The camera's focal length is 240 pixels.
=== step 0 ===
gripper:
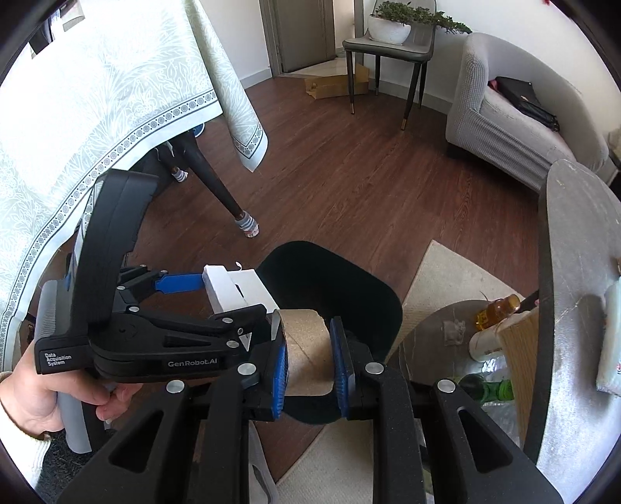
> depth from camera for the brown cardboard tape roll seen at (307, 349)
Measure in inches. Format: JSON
{"estimate_in": 3.9}
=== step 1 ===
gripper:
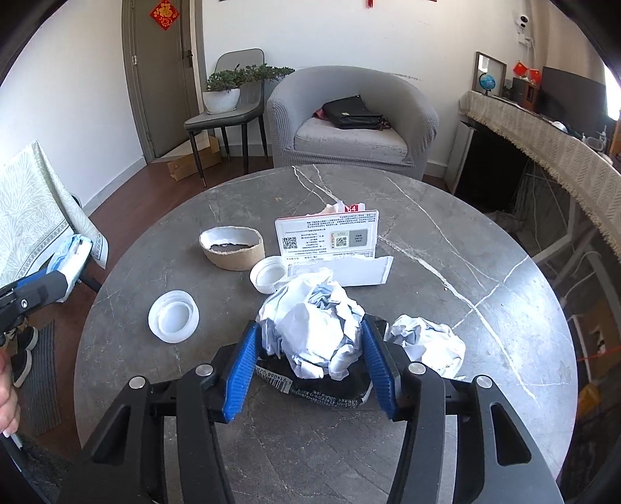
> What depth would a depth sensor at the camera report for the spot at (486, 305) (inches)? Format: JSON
{"estimate_in": 6.3}
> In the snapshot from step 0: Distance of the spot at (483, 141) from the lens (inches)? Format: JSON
{"estimate_in": 25.8}
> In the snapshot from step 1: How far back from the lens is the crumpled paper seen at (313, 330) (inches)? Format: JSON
{"estimate_in": 4.1}
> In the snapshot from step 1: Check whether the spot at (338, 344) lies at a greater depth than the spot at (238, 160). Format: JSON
{"estimate": false}
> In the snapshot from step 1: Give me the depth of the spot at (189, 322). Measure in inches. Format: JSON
{"estimate_in": 5.9}
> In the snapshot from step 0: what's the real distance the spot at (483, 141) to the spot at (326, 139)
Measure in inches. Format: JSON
{"estimate_in": 27.1}
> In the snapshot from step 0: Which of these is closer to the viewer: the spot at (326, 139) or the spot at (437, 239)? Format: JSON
{"estimate": "spot at (437, 239)"}
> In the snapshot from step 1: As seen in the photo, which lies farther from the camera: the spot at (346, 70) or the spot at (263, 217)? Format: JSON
{"estimate": "spot at (346, 70)"}
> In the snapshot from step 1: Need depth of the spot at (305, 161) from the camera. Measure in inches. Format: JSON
{"estimate_in": 37.4}
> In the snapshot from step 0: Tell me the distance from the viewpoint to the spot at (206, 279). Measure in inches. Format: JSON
{"estimate_in": 8.1}
